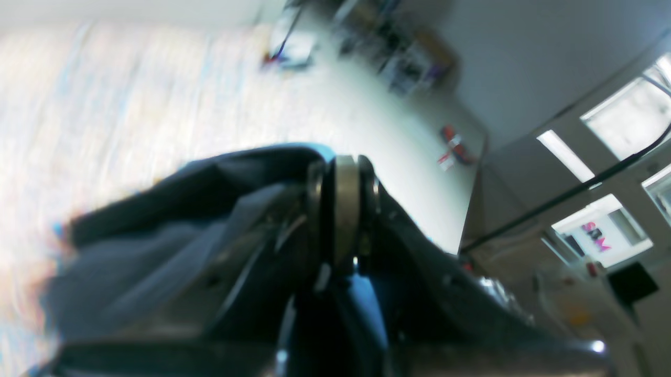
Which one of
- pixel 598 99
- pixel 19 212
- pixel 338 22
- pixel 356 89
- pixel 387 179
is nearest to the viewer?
pixel 19 212

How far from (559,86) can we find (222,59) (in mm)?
1740

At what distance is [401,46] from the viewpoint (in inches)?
55.86

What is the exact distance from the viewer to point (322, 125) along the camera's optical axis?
0.743 metres

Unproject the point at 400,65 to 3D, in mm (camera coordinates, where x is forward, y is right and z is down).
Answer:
(1295, 274, -572)

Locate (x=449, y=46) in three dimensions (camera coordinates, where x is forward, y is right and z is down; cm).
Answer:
(172.3, 66.4, -87.7)

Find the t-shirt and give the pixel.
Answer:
(158, 252)

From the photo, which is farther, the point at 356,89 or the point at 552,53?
the point at 552,53

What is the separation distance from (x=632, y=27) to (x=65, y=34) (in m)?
2.101

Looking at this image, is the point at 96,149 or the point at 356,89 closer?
the point at 96,149

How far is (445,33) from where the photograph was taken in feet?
5.587

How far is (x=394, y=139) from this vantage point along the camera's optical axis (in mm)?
954

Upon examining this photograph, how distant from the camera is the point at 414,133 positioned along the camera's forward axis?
1.091 meters

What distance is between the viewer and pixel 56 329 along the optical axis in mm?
262

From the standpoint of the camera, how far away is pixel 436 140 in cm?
118.9

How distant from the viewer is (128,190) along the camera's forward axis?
0.374m

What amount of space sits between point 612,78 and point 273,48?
1.706m

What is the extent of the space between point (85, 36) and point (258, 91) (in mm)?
303
